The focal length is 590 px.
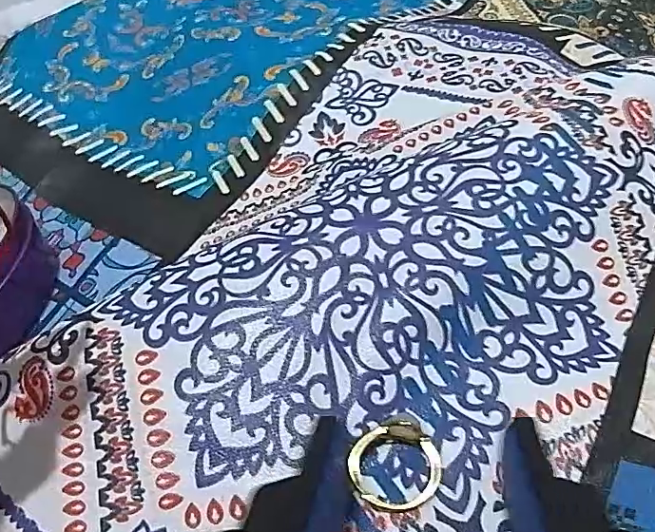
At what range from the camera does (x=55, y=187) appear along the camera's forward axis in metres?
0.25

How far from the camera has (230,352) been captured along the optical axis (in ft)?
0.46

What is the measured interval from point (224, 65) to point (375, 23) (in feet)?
0.26

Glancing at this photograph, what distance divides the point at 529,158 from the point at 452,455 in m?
0.09

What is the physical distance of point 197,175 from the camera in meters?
0.24

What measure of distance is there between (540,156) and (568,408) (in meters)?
0.08

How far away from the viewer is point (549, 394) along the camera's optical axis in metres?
0.12

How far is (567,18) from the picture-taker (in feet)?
1.04

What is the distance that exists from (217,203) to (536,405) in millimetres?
151

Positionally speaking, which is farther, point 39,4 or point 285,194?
point 39,4

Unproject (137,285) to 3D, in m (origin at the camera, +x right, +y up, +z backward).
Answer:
(-0.054, -0.005, -0.160)

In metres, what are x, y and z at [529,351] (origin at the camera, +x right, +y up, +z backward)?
(0.048, -0.020, -0.133)

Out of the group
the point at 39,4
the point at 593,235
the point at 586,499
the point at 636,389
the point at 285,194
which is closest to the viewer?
the point at 586,499

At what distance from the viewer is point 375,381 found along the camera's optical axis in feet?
0.42

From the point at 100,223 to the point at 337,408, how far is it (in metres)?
0.15

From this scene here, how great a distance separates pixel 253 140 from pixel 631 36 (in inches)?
9.43

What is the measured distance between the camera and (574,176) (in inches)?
6.11

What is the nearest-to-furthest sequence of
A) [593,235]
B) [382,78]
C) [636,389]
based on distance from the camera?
1. [636,389]
2. [593,235]
3. [382,78]

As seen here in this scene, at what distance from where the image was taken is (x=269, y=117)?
0.25 meters

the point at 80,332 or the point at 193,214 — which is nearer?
the point at 80,332

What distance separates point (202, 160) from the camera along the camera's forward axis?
0.815 feet

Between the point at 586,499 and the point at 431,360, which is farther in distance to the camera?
the point at 431,360

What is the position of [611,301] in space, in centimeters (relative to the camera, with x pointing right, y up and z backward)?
(7.5, -0.9, -14.2)
